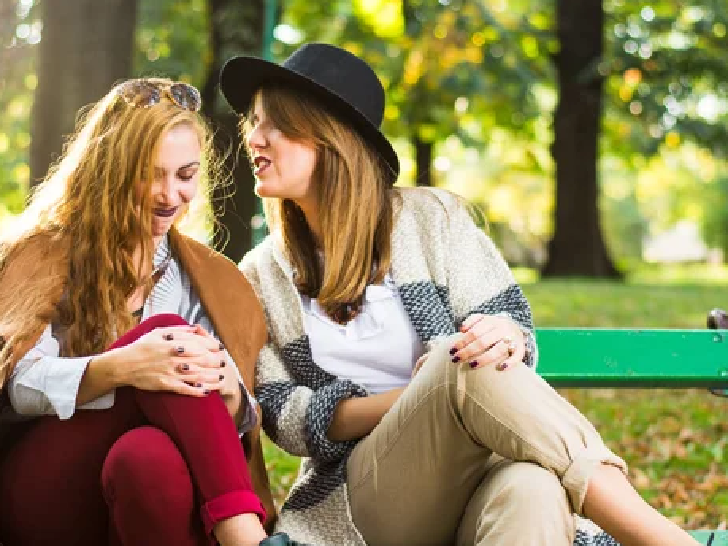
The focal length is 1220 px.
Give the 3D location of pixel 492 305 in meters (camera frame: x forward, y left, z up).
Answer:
(3.68, -0.39, -0.10)

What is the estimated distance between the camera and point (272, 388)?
361cm

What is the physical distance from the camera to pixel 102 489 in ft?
9.87

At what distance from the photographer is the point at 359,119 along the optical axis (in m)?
3.77

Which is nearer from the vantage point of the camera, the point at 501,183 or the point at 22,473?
the point at 22,473

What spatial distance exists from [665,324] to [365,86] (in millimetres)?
8311

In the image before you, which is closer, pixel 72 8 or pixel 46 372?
pixel 46 372

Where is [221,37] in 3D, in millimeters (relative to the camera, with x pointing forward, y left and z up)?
(10804, 1271, 2097)

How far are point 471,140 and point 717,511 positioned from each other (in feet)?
58.6

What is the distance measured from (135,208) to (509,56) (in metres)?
15.3

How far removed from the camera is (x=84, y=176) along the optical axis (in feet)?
11.5

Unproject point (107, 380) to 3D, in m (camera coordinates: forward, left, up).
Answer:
(3.06, 0.65, -0.27)

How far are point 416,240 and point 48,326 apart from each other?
119cm

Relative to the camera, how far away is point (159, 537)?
290 cm

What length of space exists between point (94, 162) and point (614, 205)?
50337 millimetres

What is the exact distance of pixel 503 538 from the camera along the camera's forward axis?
9.57 feet

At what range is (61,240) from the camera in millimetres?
3462

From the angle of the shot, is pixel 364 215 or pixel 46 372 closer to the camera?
pixel 46 372

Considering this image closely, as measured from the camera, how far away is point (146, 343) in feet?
10.1

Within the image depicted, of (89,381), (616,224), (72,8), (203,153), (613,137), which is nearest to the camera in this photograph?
(89,381)

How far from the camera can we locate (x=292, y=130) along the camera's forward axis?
3769 millimetres

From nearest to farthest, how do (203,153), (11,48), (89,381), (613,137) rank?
(89,381)
(203,153)
(11,48)
(613,137)

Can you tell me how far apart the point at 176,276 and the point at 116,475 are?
0.92m
